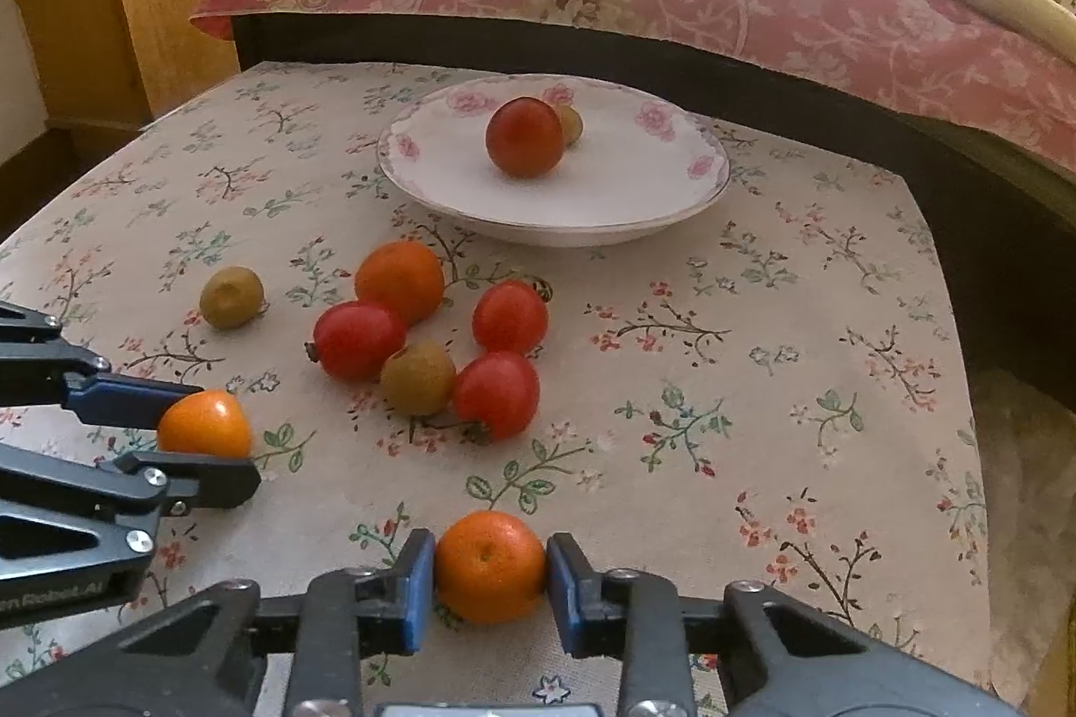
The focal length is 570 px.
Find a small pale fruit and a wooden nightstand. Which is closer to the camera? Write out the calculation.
Small pale fruit: at (416, 380), depth ≈ 19.6 cm
Wooden nightstand: at (108, 32), depth ≈ 58.6 cm
Depths: 19.6 < 58.6
Closer to the camera: small pale fruit
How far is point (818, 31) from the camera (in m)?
0.27
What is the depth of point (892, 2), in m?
0.23
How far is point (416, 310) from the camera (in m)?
0.23
